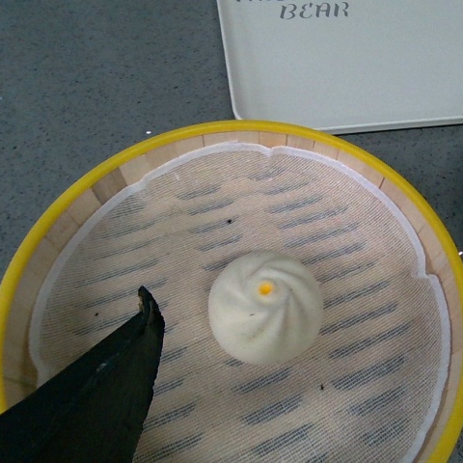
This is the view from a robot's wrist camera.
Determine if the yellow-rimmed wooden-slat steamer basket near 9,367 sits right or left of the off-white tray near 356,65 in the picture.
left

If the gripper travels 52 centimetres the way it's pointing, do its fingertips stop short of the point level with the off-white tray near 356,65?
No

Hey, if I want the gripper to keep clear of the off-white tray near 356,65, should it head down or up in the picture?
down

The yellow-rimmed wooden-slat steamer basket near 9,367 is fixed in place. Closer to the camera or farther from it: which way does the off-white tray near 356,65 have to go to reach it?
closer

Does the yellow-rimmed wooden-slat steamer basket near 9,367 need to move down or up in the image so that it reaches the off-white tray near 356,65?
up

